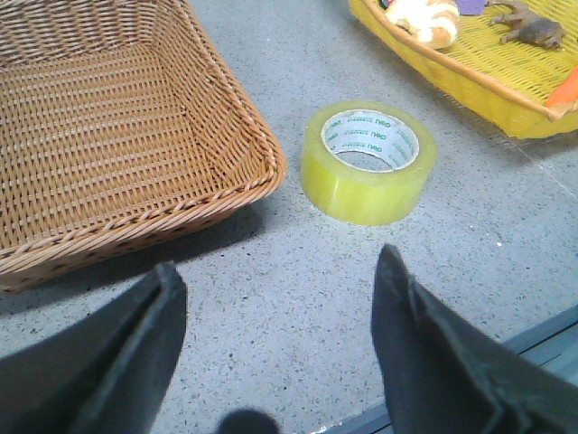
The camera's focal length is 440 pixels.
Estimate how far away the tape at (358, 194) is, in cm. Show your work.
Actual size ≈ 10.0 cm
Edge pixels: (306, 142), (425, 182)
Size in pixels = sqrt((425 - 306)^2 + (182 - 142)^2) = 126 px
Depth = focal length * actual size / size in pixels = 440 * 10.0 / 126 = 34.9 cm
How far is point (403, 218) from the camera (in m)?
0.376
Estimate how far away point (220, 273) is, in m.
0.325
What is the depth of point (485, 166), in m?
0.425
